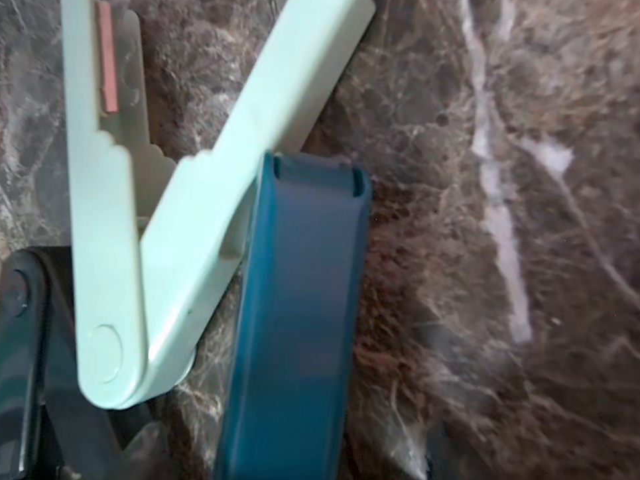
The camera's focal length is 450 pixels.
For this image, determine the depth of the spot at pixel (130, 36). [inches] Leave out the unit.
6.4
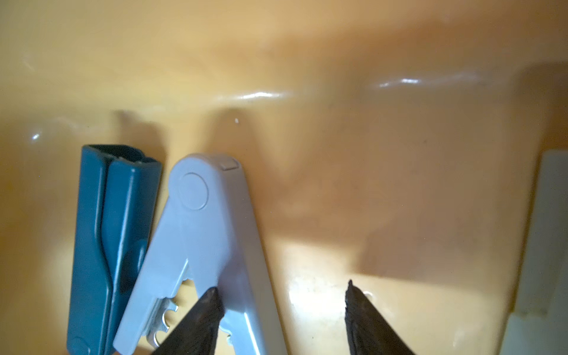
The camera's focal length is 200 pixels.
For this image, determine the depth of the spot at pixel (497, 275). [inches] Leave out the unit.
3.6
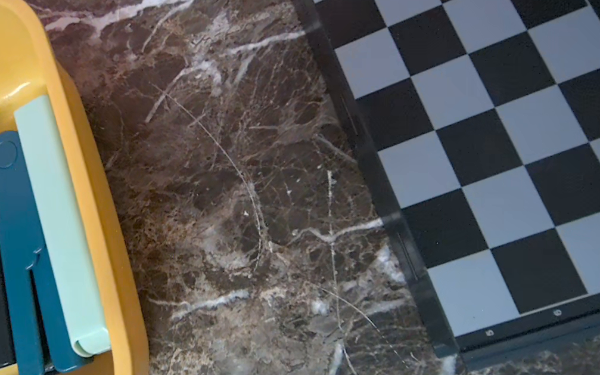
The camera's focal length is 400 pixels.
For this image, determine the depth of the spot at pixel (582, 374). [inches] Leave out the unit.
9.2
